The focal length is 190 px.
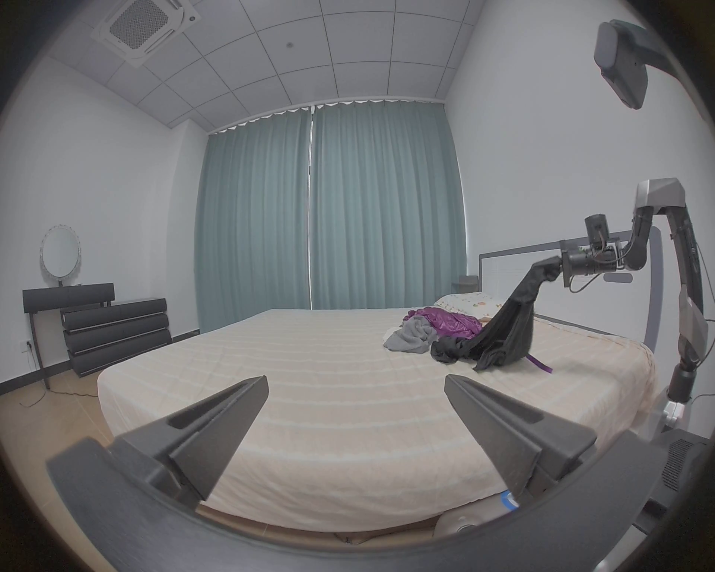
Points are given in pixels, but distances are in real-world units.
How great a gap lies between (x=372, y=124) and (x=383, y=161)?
1.766 ft

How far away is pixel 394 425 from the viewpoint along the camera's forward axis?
331 mm

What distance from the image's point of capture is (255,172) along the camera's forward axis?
77.34 inches

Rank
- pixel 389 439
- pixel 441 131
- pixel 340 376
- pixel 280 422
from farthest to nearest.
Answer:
pixel 441 131 → pixel 340 376 → pixel 280 422 → pixel 389 439

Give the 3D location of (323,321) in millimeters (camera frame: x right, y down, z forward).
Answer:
(-211, 228, 1212)

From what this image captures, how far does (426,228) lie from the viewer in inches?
75.36

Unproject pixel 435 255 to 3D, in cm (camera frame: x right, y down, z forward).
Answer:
(83.0, -32.5, 193.0)

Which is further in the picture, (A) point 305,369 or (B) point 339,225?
(B) point 339,225

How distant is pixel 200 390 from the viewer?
0.40m

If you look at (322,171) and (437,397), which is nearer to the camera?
(437,397)

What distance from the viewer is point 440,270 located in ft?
6.35

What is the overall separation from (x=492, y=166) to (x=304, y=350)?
190.4 cm

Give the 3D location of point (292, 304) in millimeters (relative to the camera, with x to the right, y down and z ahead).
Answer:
(-704, 194, 2035)

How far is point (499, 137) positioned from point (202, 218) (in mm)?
3300

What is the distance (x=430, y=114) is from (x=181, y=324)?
4.03m

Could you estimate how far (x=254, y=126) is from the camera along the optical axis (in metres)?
1.93

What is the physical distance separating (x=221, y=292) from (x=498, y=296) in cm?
288.9

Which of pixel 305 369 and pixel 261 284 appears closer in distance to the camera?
pixel 305 369

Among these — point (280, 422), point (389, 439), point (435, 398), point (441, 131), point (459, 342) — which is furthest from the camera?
point (441, 131)

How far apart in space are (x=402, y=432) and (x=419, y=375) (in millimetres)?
232

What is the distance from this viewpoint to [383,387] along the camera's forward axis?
47.2cm

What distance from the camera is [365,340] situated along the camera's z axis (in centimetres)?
84.8

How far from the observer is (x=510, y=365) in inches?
19.18
